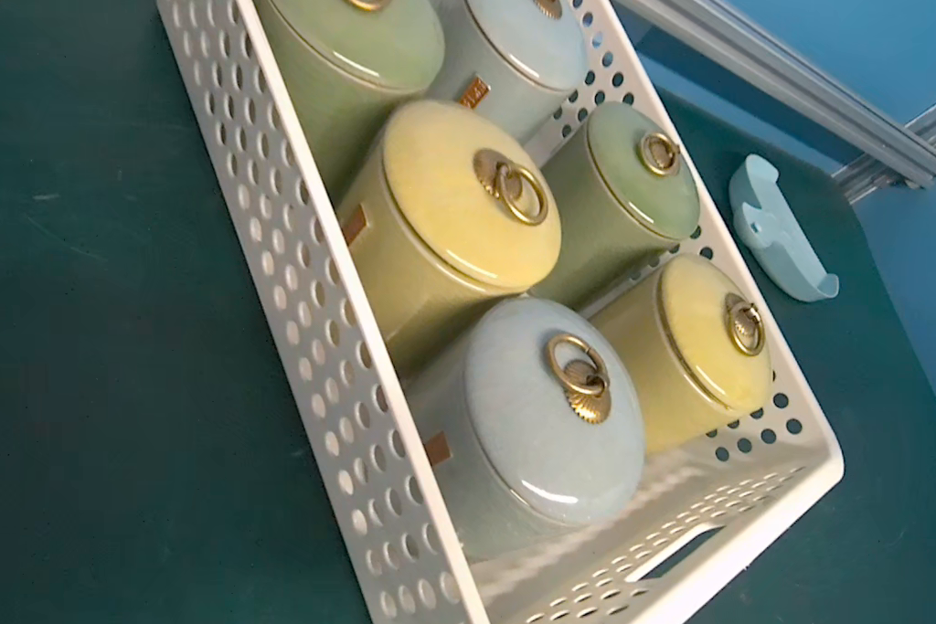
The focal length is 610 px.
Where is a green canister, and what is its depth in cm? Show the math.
Pixel: (351, 21)
Edges: (278, 66), (433, 7)
Apparent size = sqrt((433 - 278)^2 + (66 - 7)^2) = 166 px
True size ≈ 6.5 cm
Depth = focal length * true size / apparent size = 610 * 6.5 / 166 = 23.9 cm
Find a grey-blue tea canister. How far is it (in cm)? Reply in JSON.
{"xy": [521, 402], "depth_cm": 19.6}
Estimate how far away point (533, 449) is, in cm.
19.4
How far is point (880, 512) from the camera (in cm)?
48.3
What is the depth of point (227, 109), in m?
0.241
